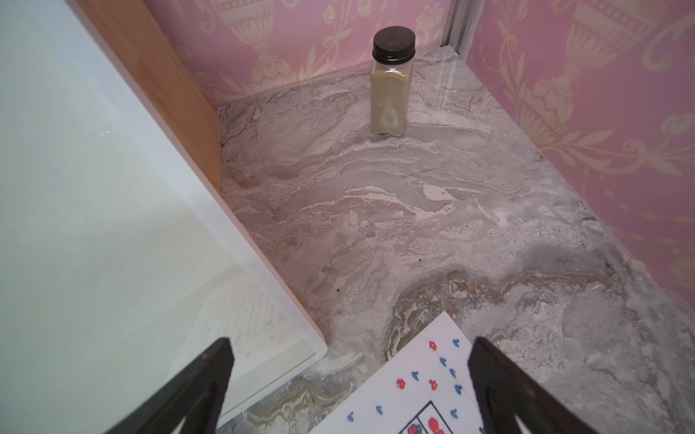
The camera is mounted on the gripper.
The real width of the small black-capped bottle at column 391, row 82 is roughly 1.7 in.
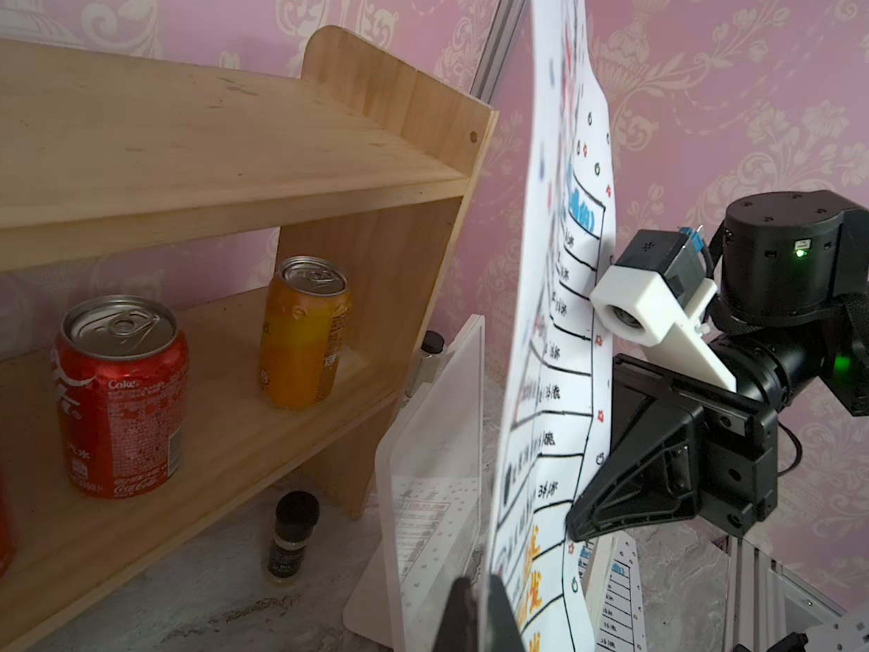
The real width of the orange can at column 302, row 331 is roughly 2.4 in.
